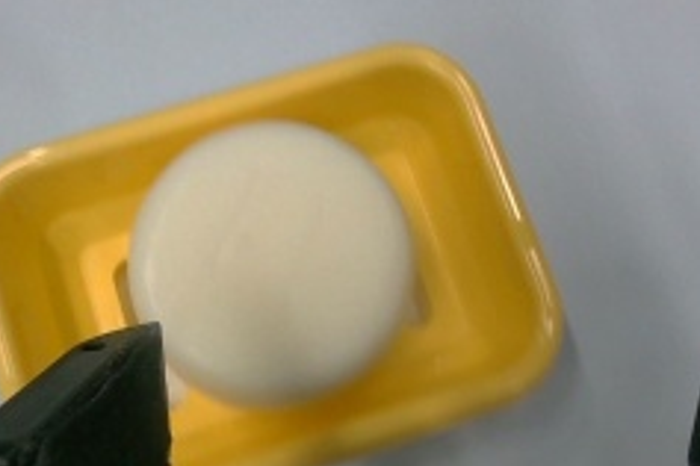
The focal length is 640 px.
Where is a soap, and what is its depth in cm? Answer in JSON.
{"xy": [273, 249], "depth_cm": 13.9}
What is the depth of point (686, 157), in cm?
19.9
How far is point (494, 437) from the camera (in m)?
0.183
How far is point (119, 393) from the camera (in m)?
0.070
